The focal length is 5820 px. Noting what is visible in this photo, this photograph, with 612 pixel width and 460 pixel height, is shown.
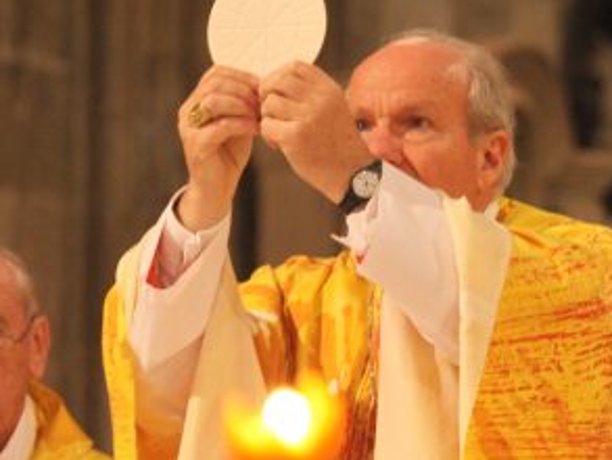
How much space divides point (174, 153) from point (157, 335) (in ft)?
31.3

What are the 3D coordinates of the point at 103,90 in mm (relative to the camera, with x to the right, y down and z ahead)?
(-669, -459, 19263)

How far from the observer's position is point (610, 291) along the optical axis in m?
9.76

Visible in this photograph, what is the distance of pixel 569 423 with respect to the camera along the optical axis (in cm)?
961

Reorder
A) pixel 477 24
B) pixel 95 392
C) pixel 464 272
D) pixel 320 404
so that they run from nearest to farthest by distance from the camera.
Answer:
pixel 320 404 → pixel 464 272 → pixel 95 392 → pixel 477 24

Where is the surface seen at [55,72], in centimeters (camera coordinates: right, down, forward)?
(-82, -52, 1906)

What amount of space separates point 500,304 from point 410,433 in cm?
29

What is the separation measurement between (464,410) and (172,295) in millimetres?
539

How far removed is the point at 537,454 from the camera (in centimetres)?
957

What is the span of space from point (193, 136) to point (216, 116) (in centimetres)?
8

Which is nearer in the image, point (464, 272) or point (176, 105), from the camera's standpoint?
point (464, 272)

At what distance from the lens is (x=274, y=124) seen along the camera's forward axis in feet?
30.5

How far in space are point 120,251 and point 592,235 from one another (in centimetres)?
919

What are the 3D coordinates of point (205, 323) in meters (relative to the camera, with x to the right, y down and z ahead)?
(-0.17, 0.16, 9.72)

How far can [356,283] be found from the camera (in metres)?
10.2

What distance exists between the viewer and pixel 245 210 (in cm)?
1947

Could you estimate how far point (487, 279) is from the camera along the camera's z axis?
9.42 m

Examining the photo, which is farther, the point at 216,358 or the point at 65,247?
the point at 65,247

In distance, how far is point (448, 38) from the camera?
10.3 metres

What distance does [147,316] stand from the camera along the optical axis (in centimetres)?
977

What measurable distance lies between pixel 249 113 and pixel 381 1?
12.7m

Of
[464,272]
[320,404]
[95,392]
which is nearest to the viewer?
[320,404]
